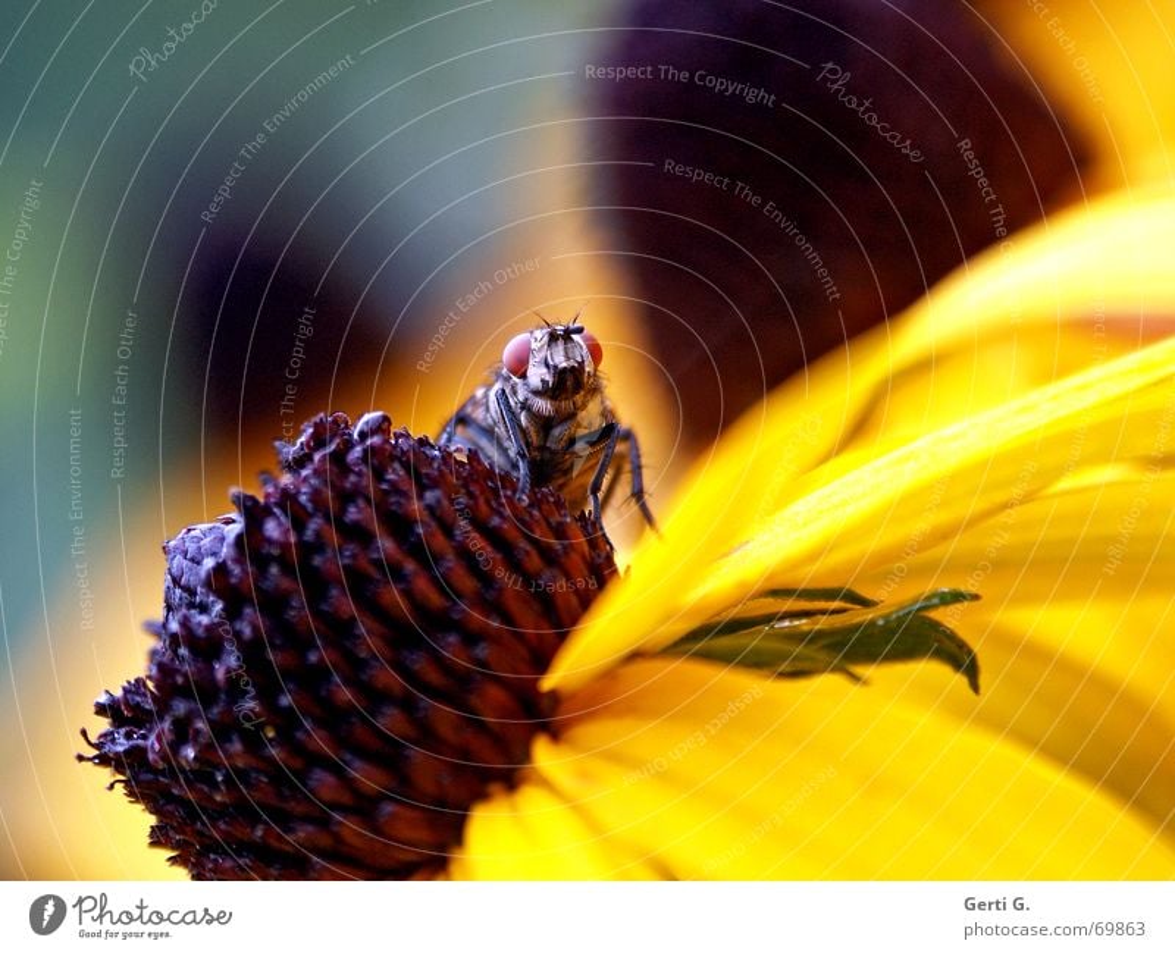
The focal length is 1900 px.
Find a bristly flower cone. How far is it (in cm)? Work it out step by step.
Position in the image: (351, 660)
Edge pixels: (162, 845), (554, 492)
Apparent size = √((554 - 162)² + (845 - 492)²) = 528 px
Actual size ≈ 1.5 cm
Distance from the camera = focal length × actual size / apparent size = 1900 × 1.5 / 528 = 5.4 cm
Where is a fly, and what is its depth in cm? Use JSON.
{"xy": [550, 420], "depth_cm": 6.3}
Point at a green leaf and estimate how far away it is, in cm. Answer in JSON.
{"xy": [836, 636], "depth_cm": 5.6}
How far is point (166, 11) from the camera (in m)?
0.065
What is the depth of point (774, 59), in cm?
6.7
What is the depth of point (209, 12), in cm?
6.5
